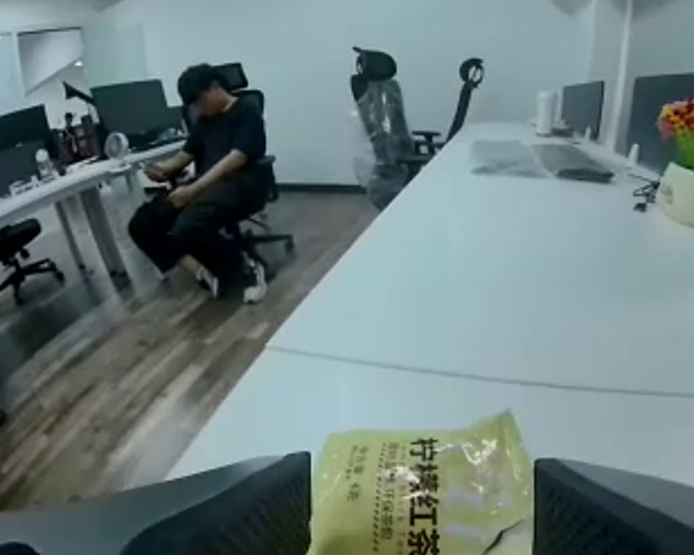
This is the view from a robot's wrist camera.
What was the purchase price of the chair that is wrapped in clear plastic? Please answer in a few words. The photo cannot show that.
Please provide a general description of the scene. The photo shows an office with white desks, monitors, black office chairs and a wood-patterned floor. A person in dark clothing and a cap is seated on the left side. In the foreground, a yellow packet with printed Chinese characters is positioned between two dark gripper jaws.
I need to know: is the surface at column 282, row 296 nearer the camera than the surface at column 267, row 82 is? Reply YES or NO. YES
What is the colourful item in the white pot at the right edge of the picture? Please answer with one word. Flowers
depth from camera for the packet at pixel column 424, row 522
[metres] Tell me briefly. About 0.10 m.
